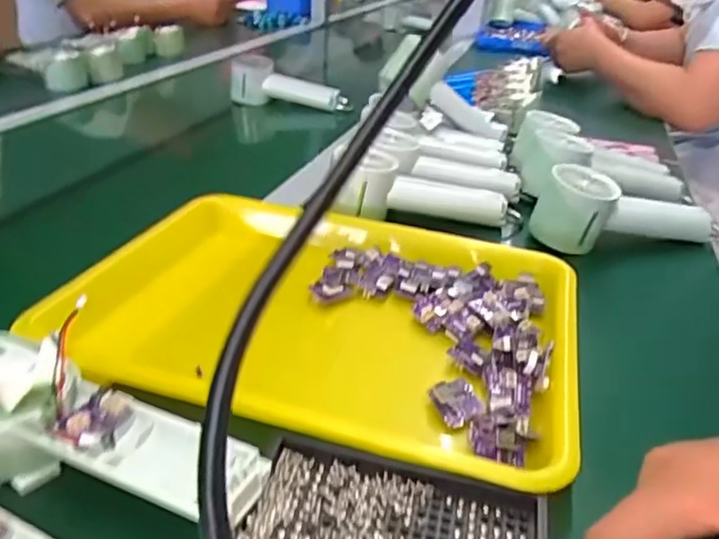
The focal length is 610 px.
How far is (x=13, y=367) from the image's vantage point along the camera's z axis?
310 mm

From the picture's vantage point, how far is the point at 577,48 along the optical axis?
3.656 feet

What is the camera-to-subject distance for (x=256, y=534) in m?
0.271

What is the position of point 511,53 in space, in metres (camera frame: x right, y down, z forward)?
(0.352, -0.498, 1.399)

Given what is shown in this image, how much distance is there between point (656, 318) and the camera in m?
0.571

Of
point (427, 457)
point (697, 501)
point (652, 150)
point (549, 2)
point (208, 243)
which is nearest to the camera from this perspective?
point (697, 501)

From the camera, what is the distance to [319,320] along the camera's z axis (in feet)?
1.444

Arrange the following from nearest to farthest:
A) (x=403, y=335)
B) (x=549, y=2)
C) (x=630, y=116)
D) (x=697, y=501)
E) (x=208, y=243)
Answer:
(x=697, y=501), (x=403, y=335), (x=208, y=243), (x=630, y=116), (x=549, y=2)

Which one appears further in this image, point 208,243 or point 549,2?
point 549,2

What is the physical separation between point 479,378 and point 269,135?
2.312 ft

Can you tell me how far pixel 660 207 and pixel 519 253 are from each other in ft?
0.595

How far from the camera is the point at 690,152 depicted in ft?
3.651

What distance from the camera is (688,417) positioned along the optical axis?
0.571m

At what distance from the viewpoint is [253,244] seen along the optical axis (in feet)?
1.756

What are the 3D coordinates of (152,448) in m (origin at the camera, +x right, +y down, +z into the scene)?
(-0.101, 0.087, 0.294)

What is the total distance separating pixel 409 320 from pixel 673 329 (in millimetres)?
291

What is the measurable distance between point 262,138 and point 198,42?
740 millimetres

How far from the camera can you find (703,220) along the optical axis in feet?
1.906

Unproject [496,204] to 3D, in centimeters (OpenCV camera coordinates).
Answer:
(13.3, -6.3, 58.5)

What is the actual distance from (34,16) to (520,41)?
123.4 centimetres

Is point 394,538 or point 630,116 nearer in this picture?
point 394,538

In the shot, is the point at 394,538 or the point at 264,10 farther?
the point at 264,10

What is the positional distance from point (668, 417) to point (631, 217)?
193mm
